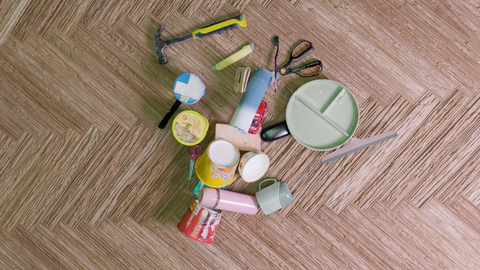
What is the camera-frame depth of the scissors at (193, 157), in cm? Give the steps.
Edge pixels: (188, 146), (190, 180)
Actual size across the line of sight ~ 12.0 cm
Size in the image = sqrt((190 - 188)**2 + (180 - 146)**2) = 34 px
Focal length ~ 340 px
Distance = focal length * actual size / size in the image = 340 * 12.0 / 34 = 120.0 cm
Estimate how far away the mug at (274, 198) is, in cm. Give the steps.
Edge pixels: (257, 202), (288, 187)
Actual size across the line of sight ~ 11.6 cm
Size in the image = sqrt((288 - 257)**2 + (202 - 187)**2) = 34 px
Distance = focal length * actual size / size in the image = 340 * 11.6 / 34 = 116.0 cm
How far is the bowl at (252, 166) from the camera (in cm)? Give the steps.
Edge pixels: (253, 150), (253, 182)
Actual size across the line of sight ~ 10.6 cm
Size in the image = 182 - 150 = 32 px
Distance = focal length * actual size / size in the image = 340 * 10.6 / 32 = 112.6 cm
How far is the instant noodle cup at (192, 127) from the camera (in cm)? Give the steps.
Edge pixels: (171, 128), (208, 127)
Actual size across the line of sight ~ 12.3 cm
Size in the image = sqrt((208 - 171)**2 + (128 - 127)**2) = 37 px
Distance = focal length * actual size / size in the image = 340 * 12.3 / 37 = 113.0 cm
